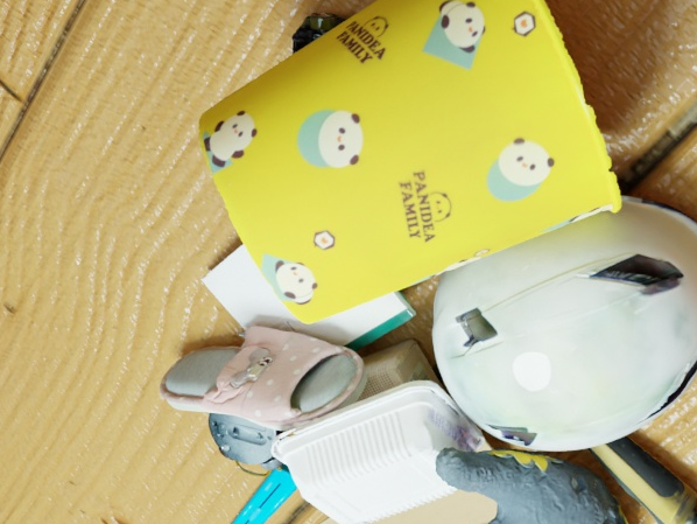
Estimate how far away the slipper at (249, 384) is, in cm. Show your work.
Opposite edges: (180, 359), (354, 396)
Real size across the view ≈ 17.5 cm
Apparent size = √((354 - 180)² + (396 - 359)²) = 178 px
Focal length ≈ 1070 px
Distance = focal length · real size / apparent size = 1070 · 17.5 / 178 = 105.2 cm
